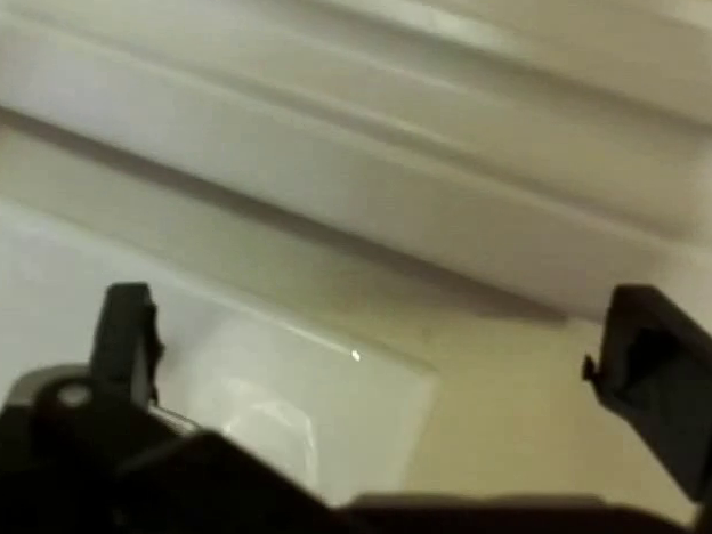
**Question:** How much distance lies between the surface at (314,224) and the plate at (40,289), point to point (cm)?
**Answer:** 7.2 cm.

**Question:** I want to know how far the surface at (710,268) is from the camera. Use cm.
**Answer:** 18.3 cm.

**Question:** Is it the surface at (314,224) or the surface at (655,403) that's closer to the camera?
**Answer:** The surface at (655,403).

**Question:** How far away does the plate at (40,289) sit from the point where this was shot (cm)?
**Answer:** 20.5 cm.

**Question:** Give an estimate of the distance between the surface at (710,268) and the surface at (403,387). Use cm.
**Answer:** 6.9 cm.

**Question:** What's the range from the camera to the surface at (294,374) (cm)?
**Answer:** 20.2 cm.

